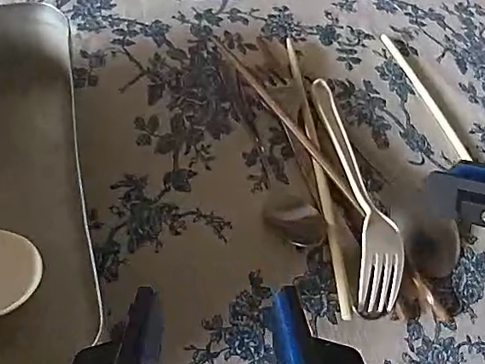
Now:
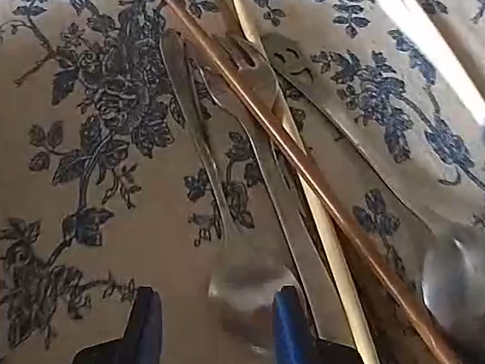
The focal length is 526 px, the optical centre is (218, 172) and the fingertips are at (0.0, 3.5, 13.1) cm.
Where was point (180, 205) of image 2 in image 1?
[241, 169]
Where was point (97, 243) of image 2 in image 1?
[187, 189]
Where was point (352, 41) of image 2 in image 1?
[349, 73]
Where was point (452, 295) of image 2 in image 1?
[414, 231]
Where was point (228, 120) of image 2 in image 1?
[269, 120]
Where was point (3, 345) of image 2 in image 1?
[125, 251]
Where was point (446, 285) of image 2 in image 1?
[412, 222]
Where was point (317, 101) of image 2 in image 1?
[325, 110]
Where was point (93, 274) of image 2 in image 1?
[186, 208]
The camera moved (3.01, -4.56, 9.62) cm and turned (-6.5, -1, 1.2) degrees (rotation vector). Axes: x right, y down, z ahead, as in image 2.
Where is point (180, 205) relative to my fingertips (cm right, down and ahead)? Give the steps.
Same point in image 1: (241, 169)
Lens distortion: small
With the camera's turn undone = (241, 169) rotated by (6.5, 1, -1.2) degrees = (250, 108)
Disparity in y = 108 − 205 = -97 px
Pixels from centre = 108 − 172 = -64 px
Depth = (focal length × move down − pixels from centre × move ahead) ÷ disparity = (526 × (-4.56) − (-64) × 9.62) ÷ (-97) = (-2398.56 − (-615.68)) ÷ (-97) = -1782.88 ÷ (-97) = 18.4 cm
Right of the camera = (x − centre x) × depth ÷ focal length = (180 − 218) × 18.4 ÷ 526 = -1.3 cm
Down from the camera = (y − centre y) × depth ÷ focal length = (205 − 172) × 18.4 ÷ 526 = 1.2 cm
Offset = (right, down, depth) − fingertips = (-1.3, 1.2, 18.4) − (0.0, 3.5, 13.1) = (-1.3, -2.3, 5.3) cm
Between the fingers? no
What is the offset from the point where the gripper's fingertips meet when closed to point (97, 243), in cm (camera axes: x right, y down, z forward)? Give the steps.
Same point in image 1: (187, 189)
Lens distortion: small
With the camera's turn undone = (187, 189) rotated by (6.5, 1, -1.2) degrees = (196, 130)
Disparity in y = 130 − 243 = -113 px
Pixels from centre = 130 − 172 = -42 px
Depth = (focal length × move down − pixels from centre × move ahead) ÷ disparity = (526 × (-4.56) − (-42) × 9.62) ÷ (-113) = (-2398.56 − (-404.04)) ÷ (-113) = -1994.52 ÷ (-113) = 17.7 cm
Right of the camera = (x − centre x) × depth ÷ focal length = (97 − 218) × 17.7 ÷ 526 = -4.1 cm
Down from the camera = (y − centre y) × depth ÷ focal length = (243 − 172) × 17.7 ÷ 526 = 2.4 cm
Offset = (right, down, depth) − fingertips = (-4.1, 2.4, 17.7) − (0.0, 3.5, 13.1) = (-4.1, -1.1, 4.6) cm
Between the fingers? no
